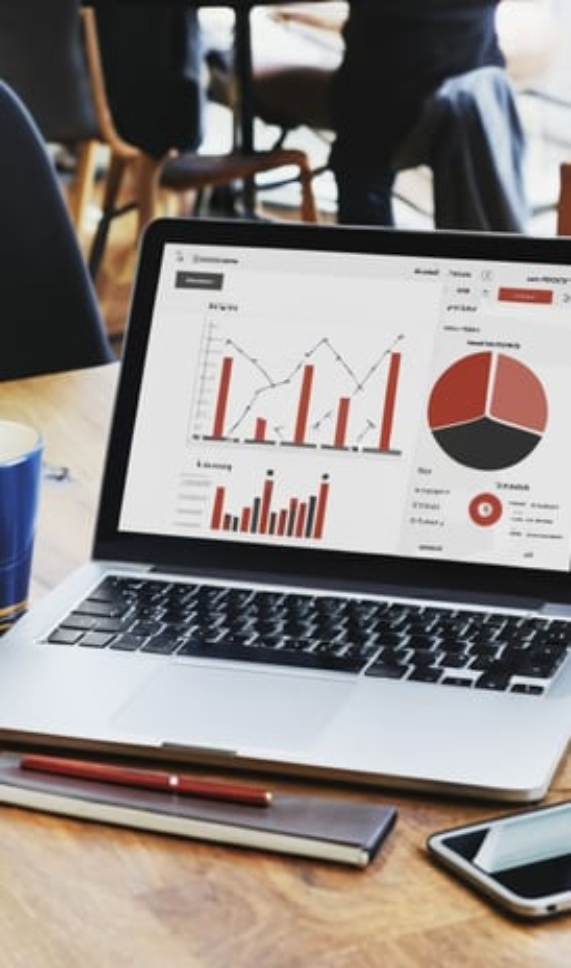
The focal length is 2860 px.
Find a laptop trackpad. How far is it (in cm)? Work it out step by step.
Location: (232, 708)
Edges: (119, 710), (342, 704)
Size in the image = √((342 − 119)² + (710 − 704)²) = 223 px
Real size ≈ 10.9 cm
Depth = focal length × real size ÷ size in the image = 2860 × 10.9 ÷ 223 = 139.8 cm
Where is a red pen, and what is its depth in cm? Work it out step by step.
Location: (146, 779)
Edges: (21, 760), (269, 800)
Size in the image = √((269 − 21)² + (800 − 760)²) = 251 px
Real size ≈ 11.7 cm
Depth = focal length × real size ÷ size in the image = 2860 × 11.7 ÷ 251 = 133.3 cm
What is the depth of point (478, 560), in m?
1.493
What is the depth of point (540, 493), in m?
1.493
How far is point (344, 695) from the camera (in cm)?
140.0
